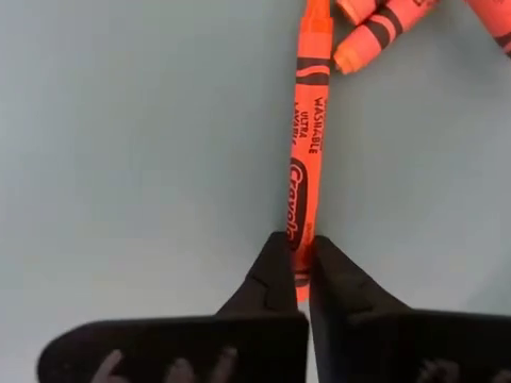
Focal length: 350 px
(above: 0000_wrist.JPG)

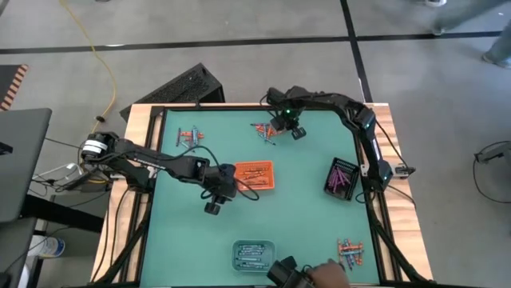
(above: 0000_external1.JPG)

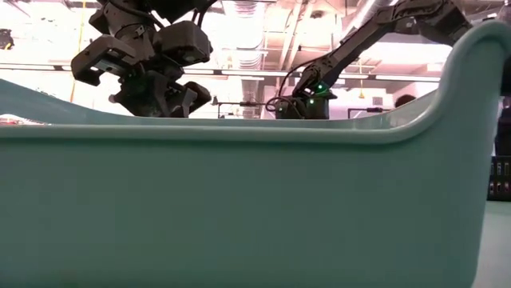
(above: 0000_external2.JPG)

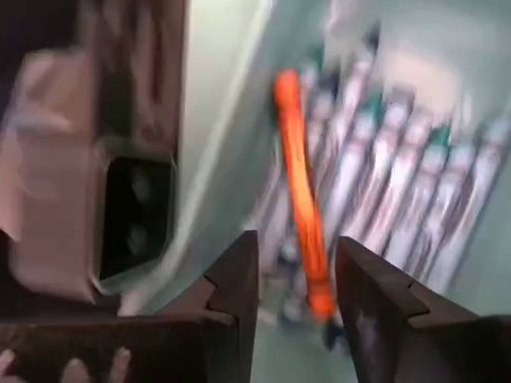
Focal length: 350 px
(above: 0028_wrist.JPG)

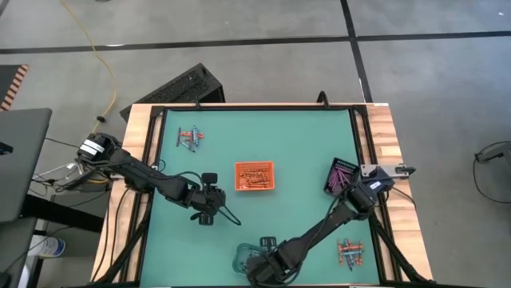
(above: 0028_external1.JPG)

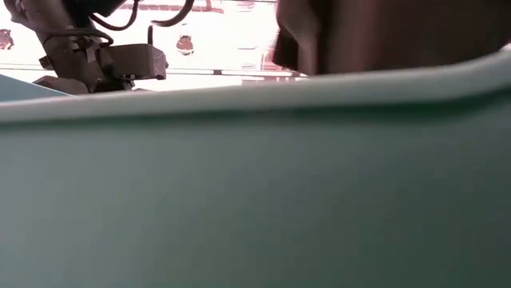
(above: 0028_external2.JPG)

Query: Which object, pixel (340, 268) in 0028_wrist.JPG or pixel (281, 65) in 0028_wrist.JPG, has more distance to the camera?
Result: pixel (281, 65) in 0028_wrist.JPG
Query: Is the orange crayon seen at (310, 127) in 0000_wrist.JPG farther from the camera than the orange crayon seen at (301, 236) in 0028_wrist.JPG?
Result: no
